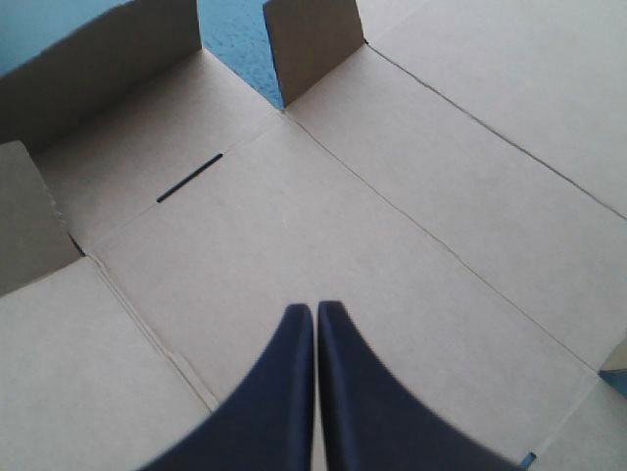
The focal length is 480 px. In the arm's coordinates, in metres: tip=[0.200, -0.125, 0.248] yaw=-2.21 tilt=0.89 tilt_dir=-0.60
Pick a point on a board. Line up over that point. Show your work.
Board: pixel (411, 217)
Where the gripper would land: (331, 427)
Gap right in the image ≈ 0.063 m
Gap up in the image ≈ 0.134 m
Image right, in the arm's axes = (cos(yaw), sin(yaw)) = (cos(-2.21), sin(-2.21)) = (-0.597, -0.803)
Image up, in the arm's axes = (-sin(yaw), cos(yaw)) = (0.803, -0.597)
Move = gap right × image right + gap up × image up = 0.063 × (-0.597, -0.803) + 0.134 × (0.803, -0.597) = (0.070, -0.131) m
New position = tip + move = (0.200, -0.125) + (0.070, -0.131) = (0.270, -0.256) m
Length of the move = √(0.070² + (-0.131)²) = 0.149 m
Lined up to begin with (within 0.02 m)? 0.149 ≥ 0.02, so no
